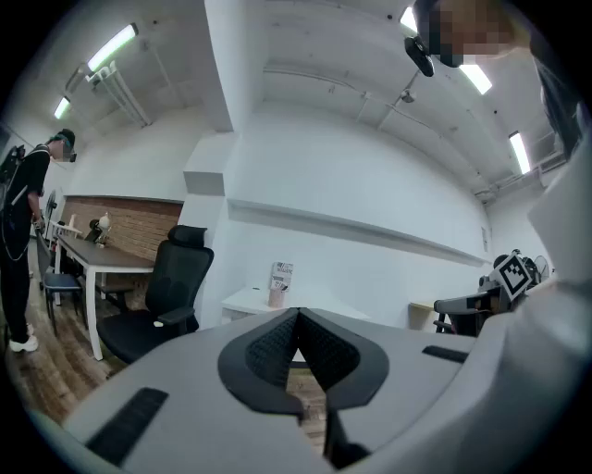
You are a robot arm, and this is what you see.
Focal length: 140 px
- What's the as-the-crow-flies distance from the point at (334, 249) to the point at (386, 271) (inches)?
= 26.4
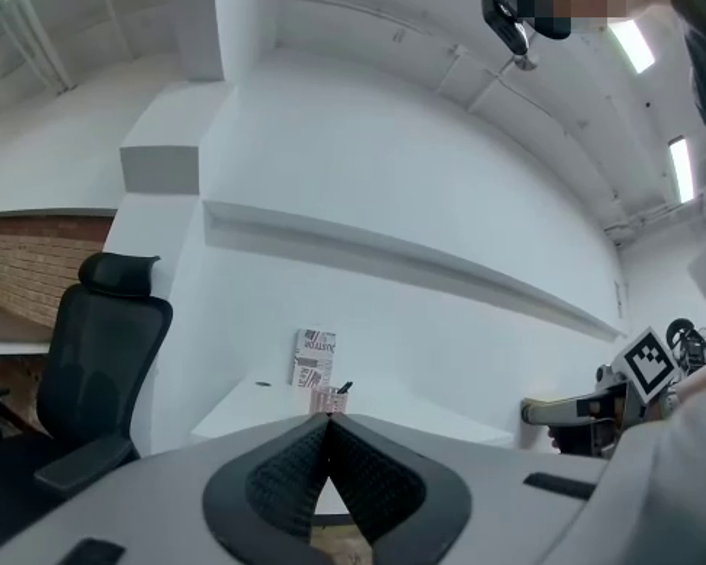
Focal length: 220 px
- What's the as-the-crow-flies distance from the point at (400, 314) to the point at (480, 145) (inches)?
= 61.4
